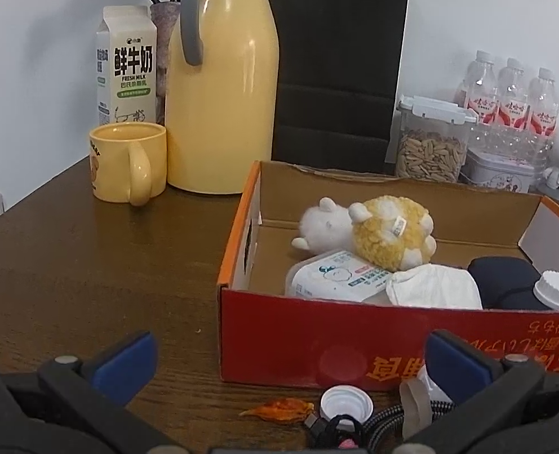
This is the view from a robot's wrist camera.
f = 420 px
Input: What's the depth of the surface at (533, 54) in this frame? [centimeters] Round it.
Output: I'd estimate 61 centimeters.
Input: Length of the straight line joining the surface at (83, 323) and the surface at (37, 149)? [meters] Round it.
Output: ~0.67 meters
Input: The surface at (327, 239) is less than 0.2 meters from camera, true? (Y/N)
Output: N
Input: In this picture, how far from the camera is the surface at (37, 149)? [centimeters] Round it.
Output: I'd estimate 79 centimeters.
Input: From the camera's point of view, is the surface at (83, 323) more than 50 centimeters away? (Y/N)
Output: N
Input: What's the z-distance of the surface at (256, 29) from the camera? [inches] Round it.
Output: About 18 inches from the camera.
